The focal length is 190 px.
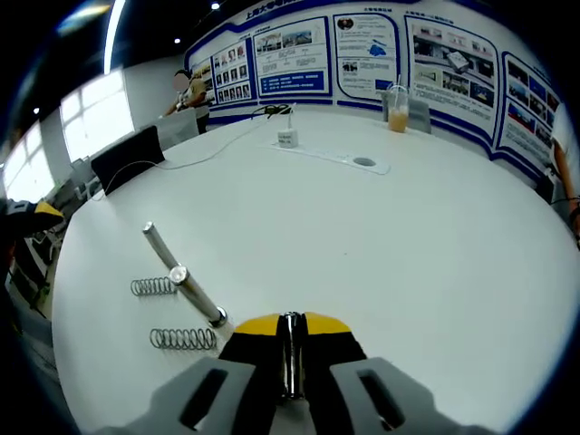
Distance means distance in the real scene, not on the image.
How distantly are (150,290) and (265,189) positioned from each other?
19.0cm

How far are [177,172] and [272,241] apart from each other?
12.82 inches

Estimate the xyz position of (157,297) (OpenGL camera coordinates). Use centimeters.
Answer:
(-12.3, -6.7, -13.1)

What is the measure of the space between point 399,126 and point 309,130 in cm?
32.4

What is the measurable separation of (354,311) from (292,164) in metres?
0.262

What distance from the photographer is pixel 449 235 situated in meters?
0.167

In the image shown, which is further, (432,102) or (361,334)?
(432,102)

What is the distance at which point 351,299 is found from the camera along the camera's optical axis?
5.07 inches

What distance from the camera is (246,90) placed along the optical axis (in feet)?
7.877

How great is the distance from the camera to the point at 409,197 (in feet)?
0.749

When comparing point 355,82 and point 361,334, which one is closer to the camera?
point 361,334

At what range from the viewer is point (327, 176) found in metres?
0.278

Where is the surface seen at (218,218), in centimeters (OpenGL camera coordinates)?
(-8.8, 0.6, -21.3)

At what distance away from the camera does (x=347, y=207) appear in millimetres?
215

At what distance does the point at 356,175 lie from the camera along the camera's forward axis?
279 mm

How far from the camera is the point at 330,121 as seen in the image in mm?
639

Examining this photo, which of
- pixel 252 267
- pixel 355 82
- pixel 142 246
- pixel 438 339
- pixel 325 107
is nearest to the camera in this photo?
pixel 438 339
